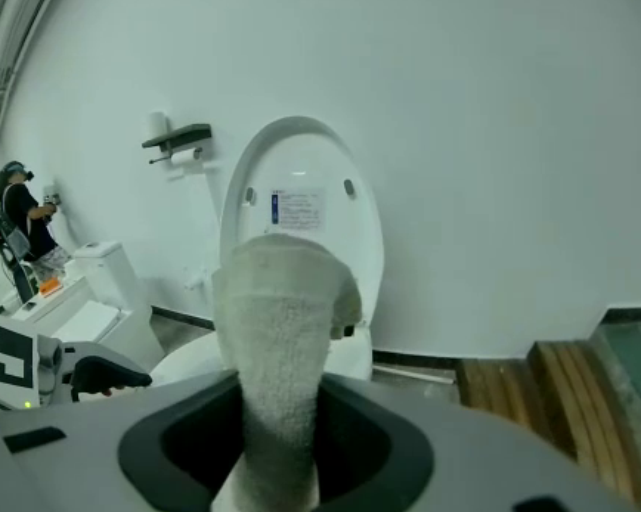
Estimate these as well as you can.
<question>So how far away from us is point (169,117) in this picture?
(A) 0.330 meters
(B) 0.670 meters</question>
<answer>(B)</answer>
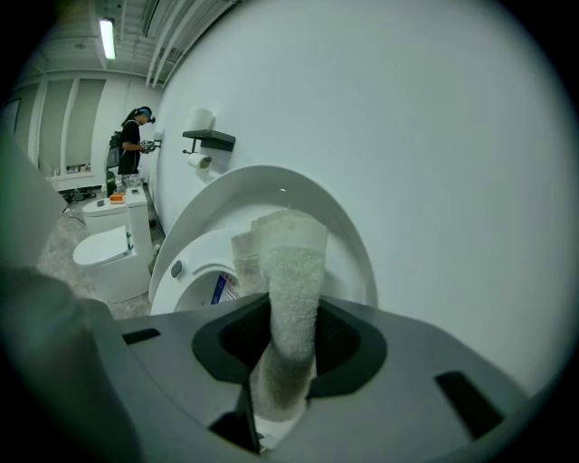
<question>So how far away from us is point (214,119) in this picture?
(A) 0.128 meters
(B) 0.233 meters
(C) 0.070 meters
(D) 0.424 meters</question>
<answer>(D)</answer>
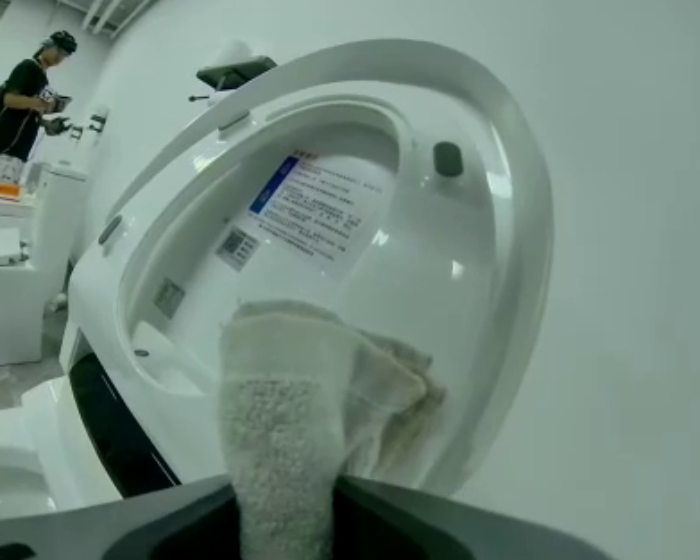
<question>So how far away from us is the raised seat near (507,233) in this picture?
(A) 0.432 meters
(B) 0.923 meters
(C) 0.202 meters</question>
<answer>(C)</answer>
